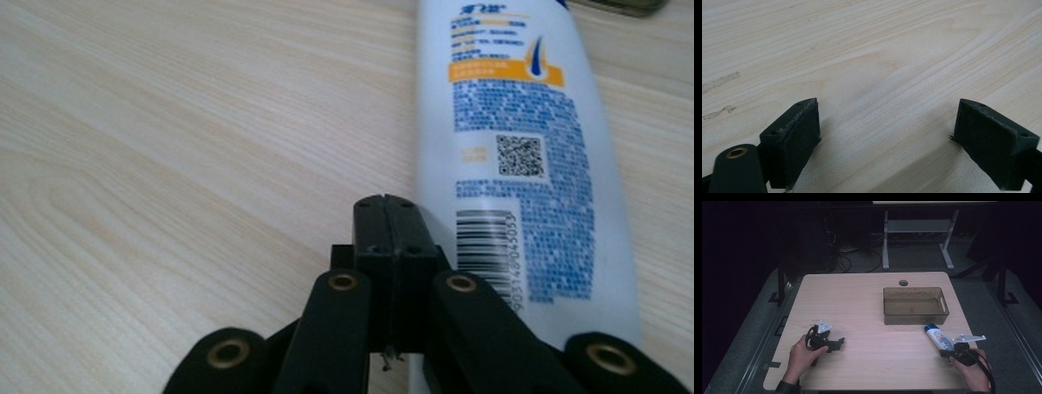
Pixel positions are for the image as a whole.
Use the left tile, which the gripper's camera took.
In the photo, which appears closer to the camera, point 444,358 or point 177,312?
point 444,358

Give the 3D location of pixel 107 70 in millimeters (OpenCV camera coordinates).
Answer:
(-127, -66, 187)

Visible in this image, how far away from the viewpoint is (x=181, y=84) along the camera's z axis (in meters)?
0.17

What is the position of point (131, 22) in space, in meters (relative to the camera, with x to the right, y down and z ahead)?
(-0.121, -0.098, 0.200)

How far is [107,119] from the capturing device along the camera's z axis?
0.572 feet

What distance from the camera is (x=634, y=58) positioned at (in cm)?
14.2

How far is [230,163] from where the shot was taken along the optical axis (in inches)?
6.04

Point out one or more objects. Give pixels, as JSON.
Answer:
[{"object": "bottle", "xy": [526, 148]}]

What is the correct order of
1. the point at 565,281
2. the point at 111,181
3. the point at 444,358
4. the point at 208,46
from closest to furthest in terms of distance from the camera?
the point at 444,358
the point at 565,281
the point at 111,181
the point at 208,46

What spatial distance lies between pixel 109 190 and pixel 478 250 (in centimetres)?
15.6

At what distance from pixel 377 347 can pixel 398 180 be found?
74 millimetres

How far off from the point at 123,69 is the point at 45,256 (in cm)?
9.9

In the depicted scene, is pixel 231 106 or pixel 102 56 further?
pixel 102 56

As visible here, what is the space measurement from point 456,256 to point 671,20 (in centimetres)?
14.5

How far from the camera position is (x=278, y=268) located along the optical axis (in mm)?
133

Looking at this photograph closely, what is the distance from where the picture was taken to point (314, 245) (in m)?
0.13

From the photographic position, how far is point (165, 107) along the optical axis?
0.562 feet

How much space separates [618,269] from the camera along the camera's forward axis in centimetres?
10.1
